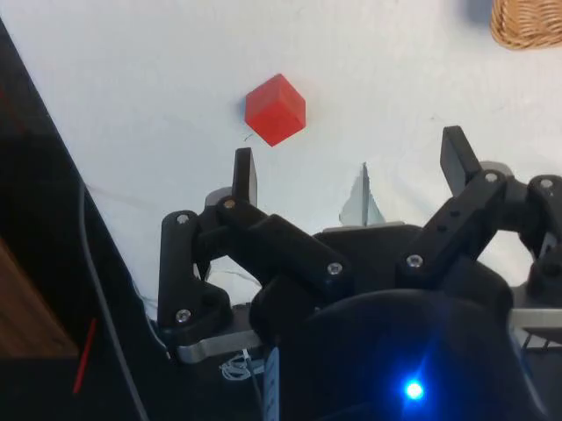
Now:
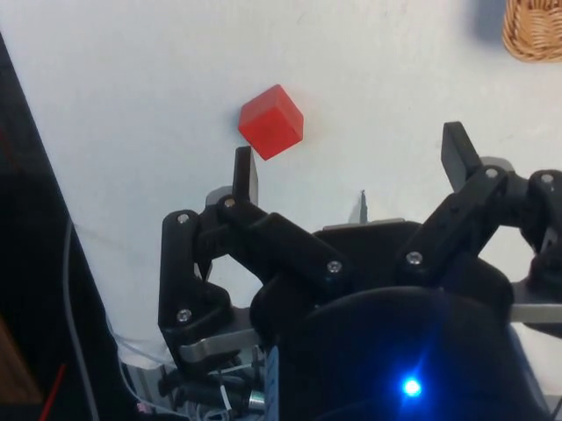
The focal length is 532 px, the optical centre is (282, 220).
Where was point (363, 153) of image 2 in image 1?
[364, 131]
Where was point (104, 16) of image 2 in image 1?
[111, 20]
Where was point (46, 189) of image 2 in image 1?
[55, 150]
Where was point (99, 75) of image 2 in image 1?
[110, 74]
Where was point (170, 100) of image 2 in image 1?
[178, 93]
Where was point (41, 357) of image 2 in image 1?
[72, 313]
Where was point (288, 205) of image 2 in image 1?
[295, 180]
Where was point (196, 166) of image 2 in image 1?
[206, 150]
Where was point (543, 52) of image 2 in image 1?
[530, 40]
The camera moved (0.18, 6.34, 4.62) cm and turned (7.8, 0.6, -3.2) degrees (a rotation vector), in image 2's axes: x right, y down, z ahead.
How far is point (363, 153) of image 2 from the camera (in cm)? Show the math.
In image 1: (364, 131)
Lens distortion: small
Corrected for the turn = (364, 131) rotated by (-7.8, -0.6, 3.2) degrees = (360, 209)
Shift in y = 209 - 153 = 56 px
Pixels from centre = 209 - 220 = -11 px
Depth = (focal length * move down - pixels from centre * move ahead) / shift = (532 * 6.34 - (-11) * 4.62) / 56 = (3372.88 - (-50.82)) / 56 = 3423.7 / 56 = 61.1 cm
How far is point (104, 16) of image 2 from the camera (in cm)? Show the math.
In image 1: (111, 20)
Lens distortion: small
Corrected for the turn = (111, 20) rotated by (-7.8, -0.6, 3.2) degrees = (121, 90)
Shift in y = 90 - 16 = 74 px
Pixels from centre = 90 - 220 = -130 px
Depth = (focal length * move down - pixels from centre * move ahead) / shift = (532 * 6.34 - (-130) * 4.62) / 74 = (3372.88 - (-600.6)) / 74 = 3973.48 / 74 = 53.7 cm
